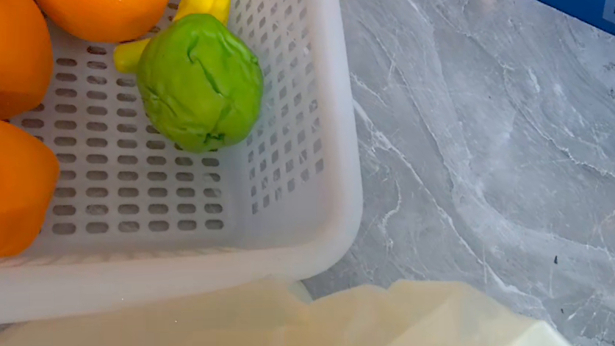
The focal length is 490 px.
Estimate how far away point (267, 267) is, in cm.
21.3
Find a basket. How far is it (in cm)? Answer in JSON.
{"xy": [162, 224], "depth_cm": 29.5}
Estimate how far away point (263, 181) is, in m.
0.294
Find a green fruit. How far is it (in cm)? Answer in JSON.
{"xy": [197, 74], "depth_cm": 25.8}
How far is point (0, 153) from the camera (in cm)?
21.2
